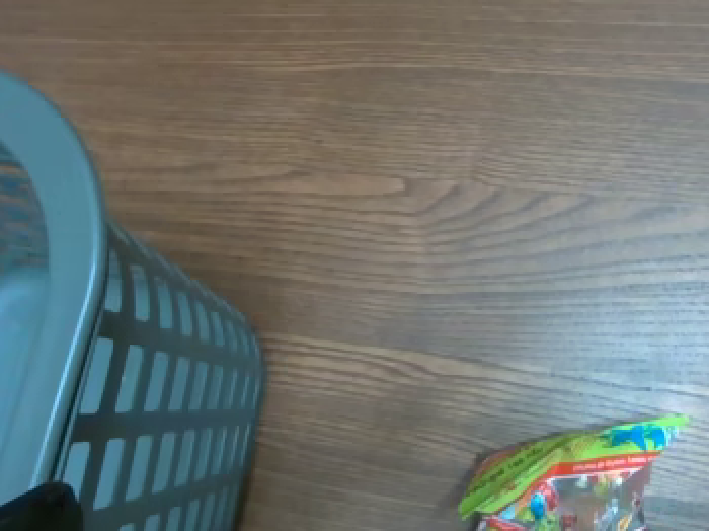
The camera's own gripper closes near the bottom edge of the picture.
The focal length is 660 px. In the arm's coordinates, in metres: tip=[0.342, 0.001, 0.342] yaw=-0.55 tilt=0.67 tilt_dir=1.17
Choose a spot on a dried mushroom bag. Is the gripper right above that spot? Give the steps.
Dried mushroom bag: pixel (554, 493)
Where the gripper would land: (482, 448)
Gap right in the picture ≈ 0.043 m
Gap up in the picture ≈ -0.024 m
Picture right, in the arm's axes = (cos(yaw), sin(yaw)) = (cos(-0.55), sin(-0.55)) = (0.853, -0.523)
Picture up, in the arm's axes = (-sin(yaw), cos(yaw)) = (0.523, 0.853)
Move = gap right × picture right + gap up × picture up = 0.043 × (0.853, -0.523) + (-0.024) × (0.523, 0.853) = (0.024, -0.043) m
Goal = tip + move = (0.342, 0.001) + (0.024, -0.043) = (0.366, -0.042) m
Length of the move = √(0.024² + (-0.043)²) = 0.049 m
Lined up (within 0.02 m)? 0.049 ≥ 0.02, so no
